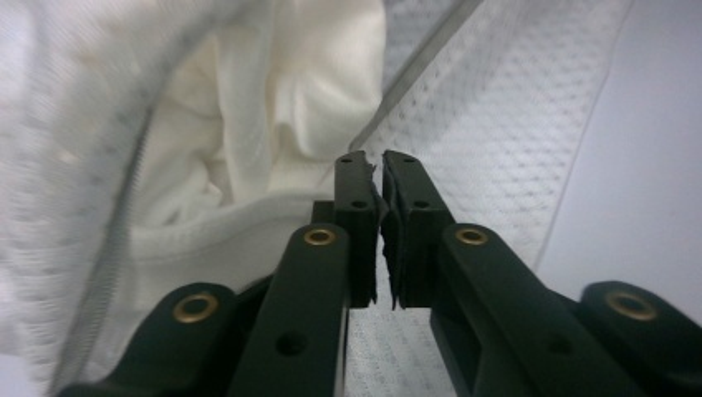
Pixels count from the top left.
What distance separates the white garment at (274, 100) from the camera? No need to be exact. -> 0.12 m
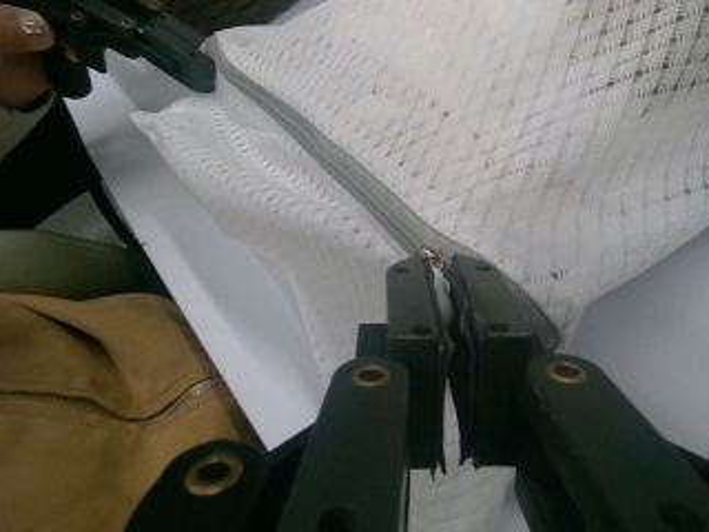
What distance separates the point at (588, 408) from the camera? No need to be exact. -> 0.06 m
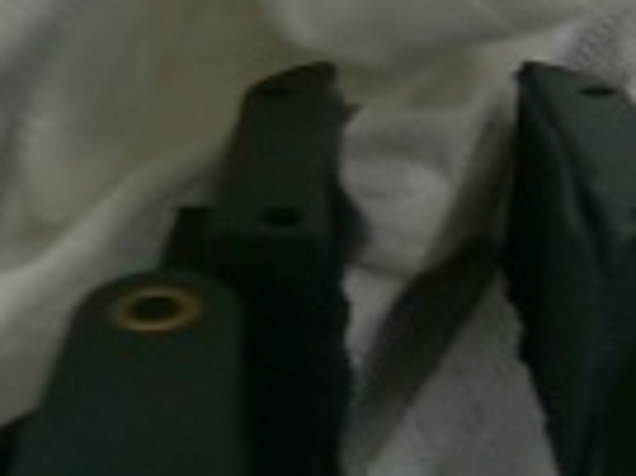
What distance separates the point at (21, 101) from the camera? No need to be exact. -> 0.11 m
